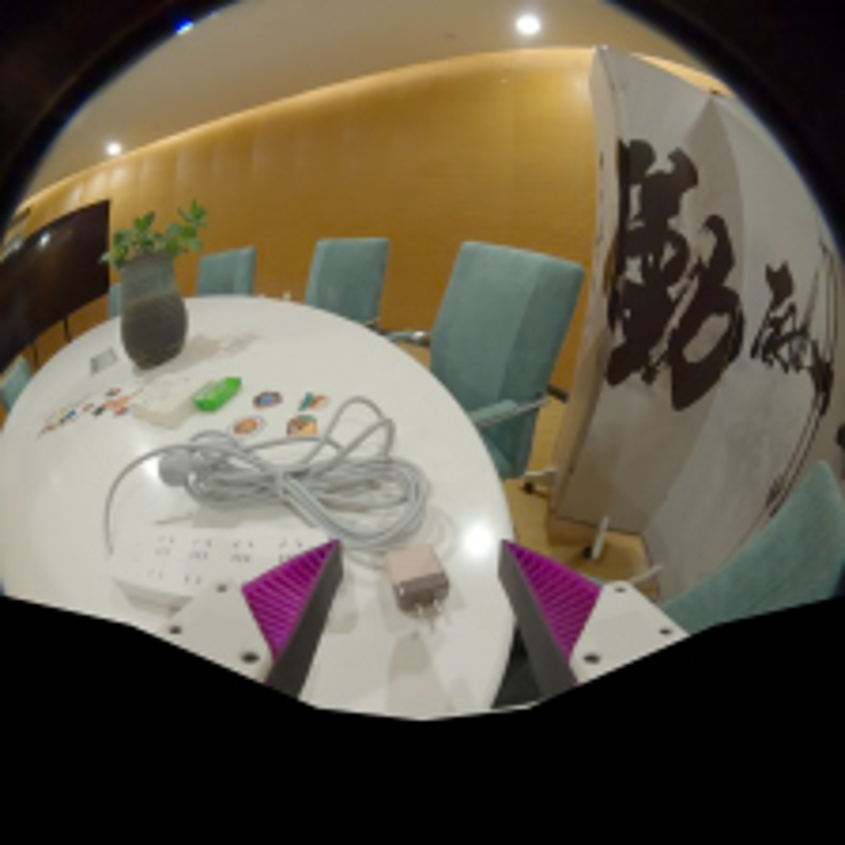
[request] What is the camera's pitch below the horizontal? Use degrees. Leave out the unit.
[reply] 33
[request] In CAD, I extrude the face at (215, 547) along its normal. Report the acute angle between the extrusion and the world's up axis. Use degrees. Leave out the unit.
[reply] 2
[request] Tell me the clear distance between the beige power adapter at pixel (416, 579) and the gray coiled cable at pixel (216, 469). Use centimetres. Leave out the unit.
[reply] 1.6
